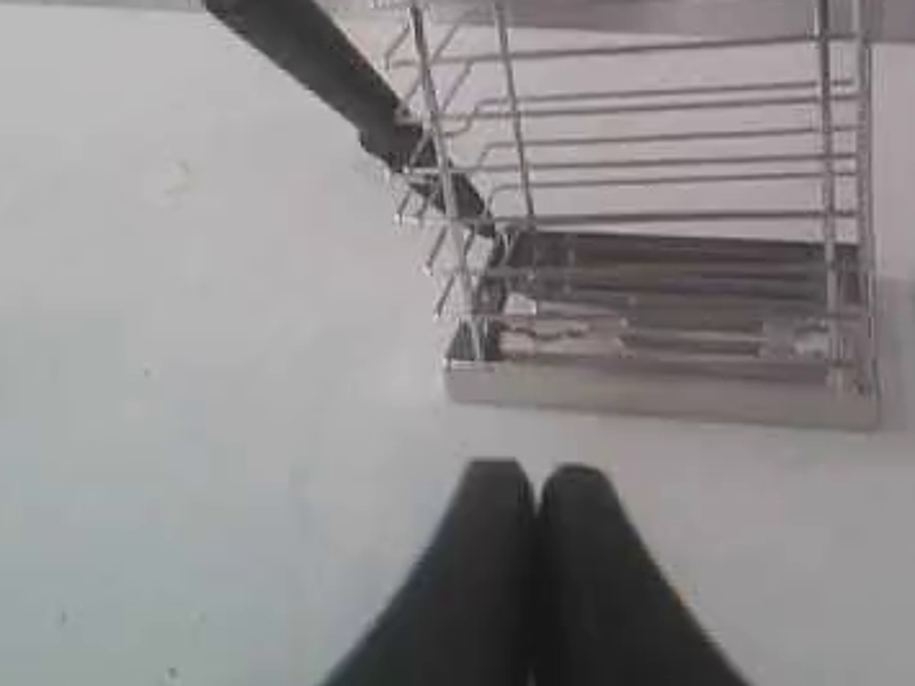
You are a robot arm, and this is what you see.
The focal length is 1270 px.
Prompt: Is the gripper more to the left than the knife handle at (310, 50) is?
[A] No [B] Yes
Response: A

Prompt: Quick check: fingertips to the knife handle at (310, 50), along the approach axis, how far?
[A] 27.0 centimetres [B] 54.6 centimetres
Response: A

